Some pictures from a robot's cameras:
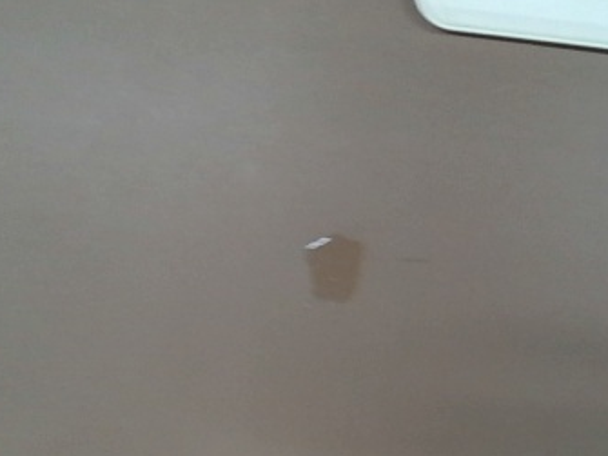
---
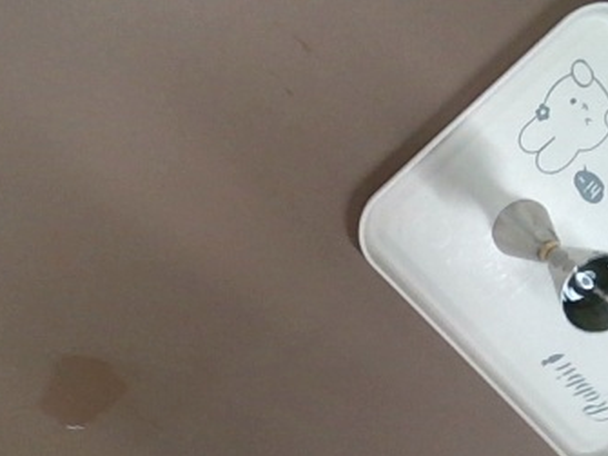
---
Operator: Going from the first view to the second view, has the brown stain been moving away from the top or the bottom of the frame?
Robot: the top
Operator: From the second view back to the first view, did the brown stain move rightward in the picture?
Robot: yes
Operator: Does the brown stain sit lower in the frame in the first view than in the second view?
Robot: no
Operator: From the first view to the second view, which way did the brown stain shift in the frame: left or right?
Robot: left
